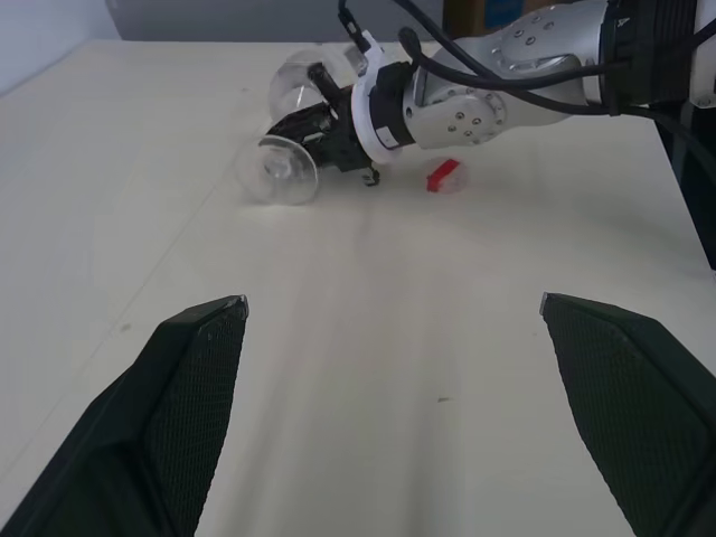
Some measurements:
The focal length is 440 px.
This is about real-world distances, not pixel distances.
Measure how far point x=171, y=331 and point x=335, y=233 are from each other. Roughly is fine. Answer: about 11 inches
Depth reading at point x=318, y=520? Roughly is fine. Answer: about 8 inches
Please compare point x=217, y=368 and point x=335, y=233 and say which is nearer to the camera. Answer: point x=217, y=368
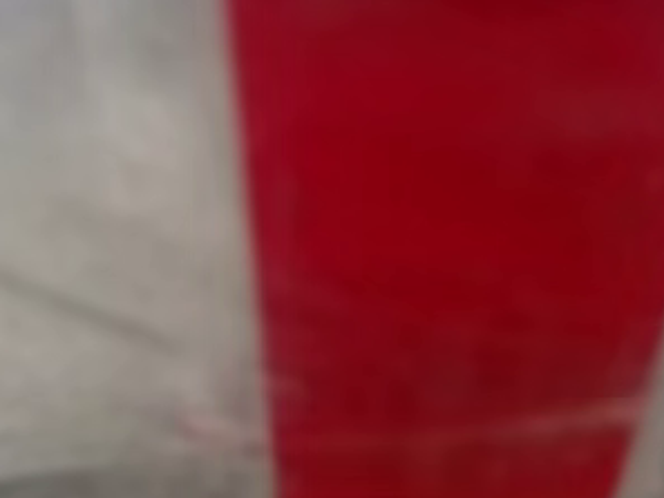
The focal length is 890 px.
Measure how far point x=620, y=41 and point x=378, y=54 are from each other. Roughly is fine. Answer: about 1 inch
Depth reading at point x=372, y=159? Roughly is fine. Answer: about 3 inches
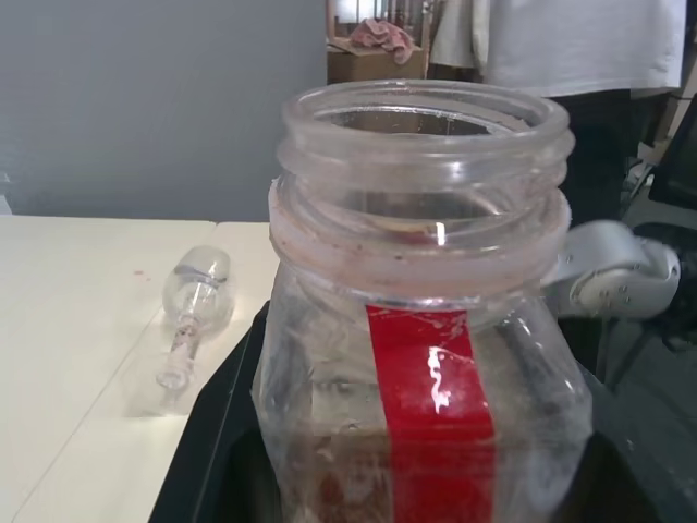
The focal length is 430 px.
Measure how far point x=151, y=356 and point x=62, y=461 are from each other. Roughly is fine. Answer: about 4 inches
Depth reading at point x=62, y=461? Roughly is fine. Answer: about 12 inches
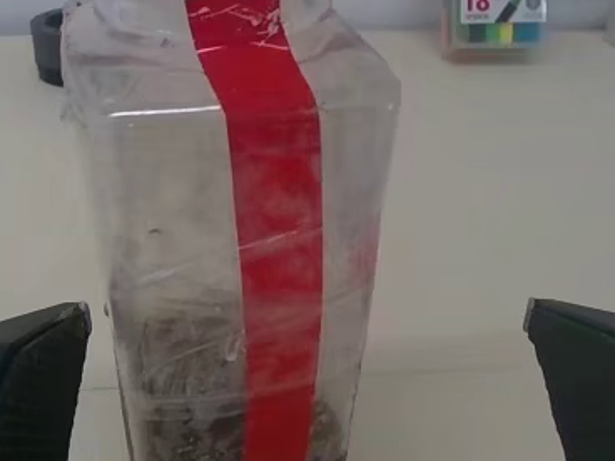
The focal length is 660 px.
Measure how far point x=182, y=374 and point x=162, y=59 are from each other. Roughly is fine. Answer: about 2 inches
Depth reading at point x=144, y=258? Roughly is fine. Answer: about 4 inches
